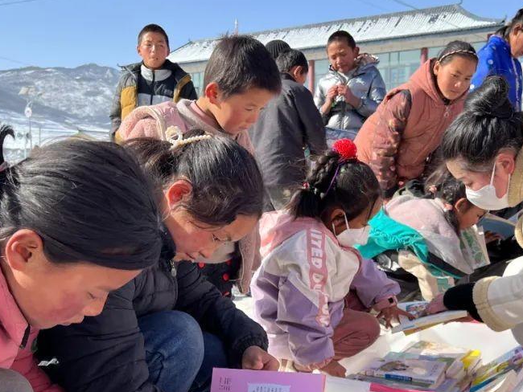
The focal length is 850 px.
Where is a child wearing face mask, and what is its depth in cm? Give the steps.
Pixel: (323, 267)
Edge pixels: (312, 369), (340, 140)
Span in pixels = √((340 - 312)² + (369 - 140)²) = 231 px
True span ≈ 56.9 cm
Distance = focal length · true span / span in pixels = 850 · 56.9 / 231 = 209.4 cm
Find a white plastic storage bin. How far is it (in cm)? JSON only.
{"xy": [487, 352], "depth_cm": 235.5}
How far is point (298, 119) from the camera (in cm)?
288.7
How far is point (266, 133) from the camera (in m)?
2.878
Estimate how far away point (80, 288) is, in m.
1.237
